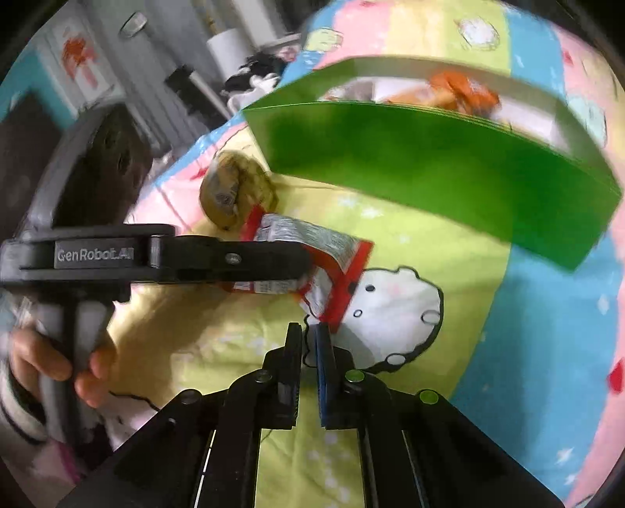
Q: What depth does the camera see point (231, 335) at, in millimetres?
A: 139mm
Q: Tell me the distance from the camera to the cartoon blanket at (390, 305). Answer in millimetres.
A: 123mm
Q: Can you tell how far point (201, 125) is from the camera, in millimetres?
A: 1375mm
